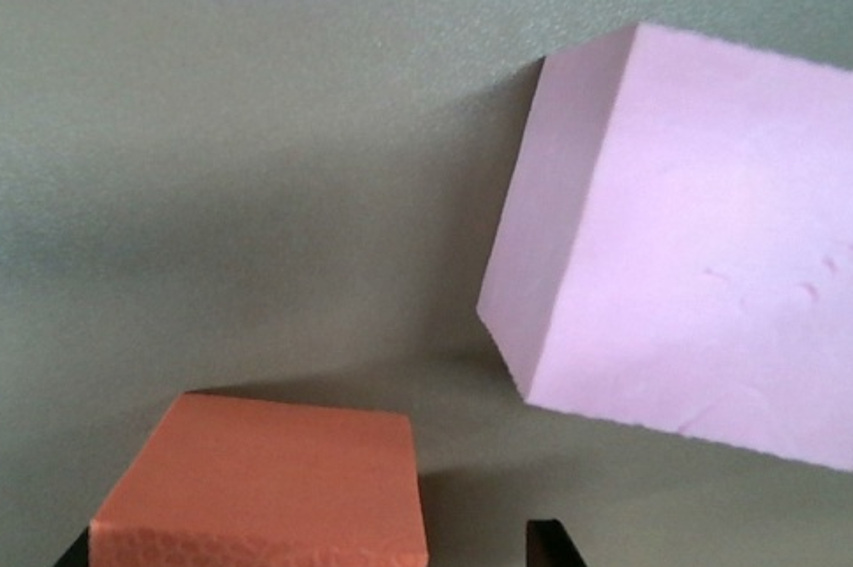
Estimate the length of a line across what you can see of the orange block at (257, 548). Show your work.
Real size ≈ 5.7 cm
Endpoints: (90, 548), (425, 548)
Size in pixels = 425 − 90 = 335 px
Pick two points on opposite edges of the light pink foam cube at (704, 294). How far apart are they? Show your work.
Real size ≈ 6.0 cm
Endpoints: (672, 432), (762, 53)
Size in pixels = √((762 − 672)² + (432 − 53)²) = 390 px
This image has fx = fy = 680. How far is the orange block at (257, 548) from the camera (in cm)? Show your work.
Depth = focal length × real size ÷ size in pixels = 680 × 5.7 ÷ 335 = 11.6 cm
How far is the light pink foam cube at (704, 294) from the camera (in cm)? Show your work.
Depth = focal length × real size ÷ size in pixels = 680 × 6.0 ÷ 390 = 10.5 cm
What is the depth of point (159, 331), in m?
0.172
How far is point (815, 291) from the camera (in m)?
0.107
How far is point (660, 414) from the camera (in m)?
0.111
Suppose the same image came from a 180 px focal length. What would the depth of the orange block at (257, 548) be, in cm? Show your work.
Depth = focal length × real size ÷ size in pixels = 180 × 5.7 ÷ 335 = 3.1 cm
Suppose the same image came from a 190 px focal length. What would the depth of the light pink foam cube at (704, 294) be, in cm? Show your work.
Depth = focal length × real size ÷ size in pixels = 190 × 6.0 ÷ 390 = 2.9 cm
